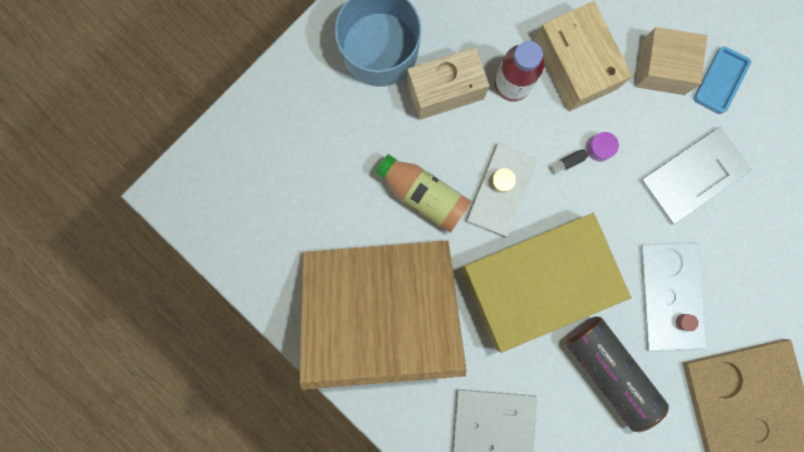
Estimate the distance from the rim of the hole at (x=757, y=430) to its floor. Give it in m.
0.005
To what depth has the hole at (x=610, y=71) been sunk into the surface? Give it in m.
0.021
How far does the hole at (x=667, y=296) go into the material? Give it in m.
0.004
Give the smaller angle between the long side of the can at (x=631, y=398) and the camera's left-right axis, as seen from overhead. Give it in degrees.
53
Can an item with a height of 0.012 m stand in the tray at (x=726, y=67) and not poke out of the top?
no
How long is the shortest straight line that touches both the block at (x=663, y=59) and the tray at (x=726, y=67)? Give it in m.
0.011
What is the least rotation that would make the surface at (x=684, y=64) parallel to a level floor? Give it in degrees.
0
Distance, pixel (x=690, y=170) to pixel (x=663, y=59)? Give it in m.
0.139
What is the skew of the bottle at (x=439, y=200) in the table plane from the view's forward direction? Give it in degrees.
56
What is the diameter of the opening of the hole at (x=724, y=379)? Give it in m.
0.043
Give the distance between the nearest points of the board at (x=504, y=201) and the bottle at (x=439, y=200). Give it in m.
0.005
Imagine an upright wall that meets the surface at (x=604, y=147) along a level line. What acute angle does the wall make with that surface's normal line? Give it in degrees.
0
